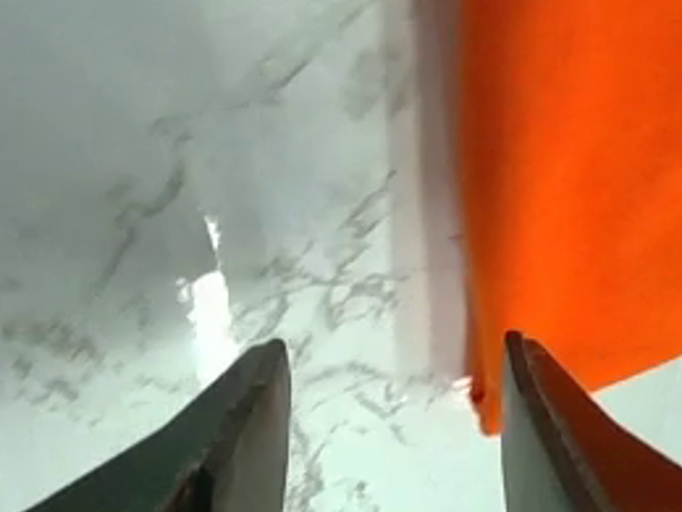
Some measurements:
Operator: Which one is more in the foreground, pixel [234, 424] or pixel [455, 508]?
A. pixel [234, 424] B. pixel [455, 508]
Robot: A.
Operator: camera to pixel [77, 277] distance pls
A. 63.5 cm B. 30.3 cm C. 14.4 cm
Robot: C.
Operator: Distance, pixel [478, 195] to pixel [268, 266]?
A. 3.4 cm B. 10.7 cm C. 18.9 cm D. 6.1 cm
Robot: A.
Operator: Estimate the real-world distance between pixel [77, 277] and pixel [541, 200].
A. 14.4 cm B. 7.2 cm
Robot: B.
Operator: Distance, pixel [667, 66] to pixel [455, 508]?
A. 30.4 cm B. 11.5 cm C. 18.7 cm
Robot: B.
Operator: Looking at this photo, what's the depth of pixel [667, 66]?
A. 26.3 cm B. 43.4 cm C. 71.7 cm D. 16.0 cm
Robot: D.
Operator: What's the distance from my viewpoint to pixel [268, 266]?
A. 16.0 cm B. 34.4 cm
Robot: A.
